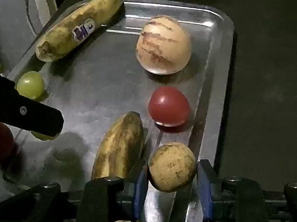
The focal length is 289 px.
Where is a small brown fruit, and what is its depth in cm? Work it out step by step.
Pixel: (172, 167)
Edge pixels: (161, 145), (182, 187)
Size in the image = sqrt((182 - 161)**2 + (187 - 145)**2) = 47 px
Physical size ~ 2.4 cm
Distance = focal length * physical size / size in the image = 289 * 2.4 / 47 = 14.8 cm
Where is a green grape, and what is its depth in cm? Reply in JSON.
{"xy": [30, 83], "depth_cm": 23.8}
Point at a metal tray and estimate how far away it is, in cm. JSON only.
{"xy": [218, 64], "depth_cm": 25.9}
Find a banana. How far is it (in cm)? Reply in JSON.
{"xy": [81, 25], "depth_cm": 29.1}
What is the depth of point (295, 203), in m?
0.08
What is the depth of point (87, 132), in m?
0.23
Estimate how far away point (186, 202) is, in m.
0.18
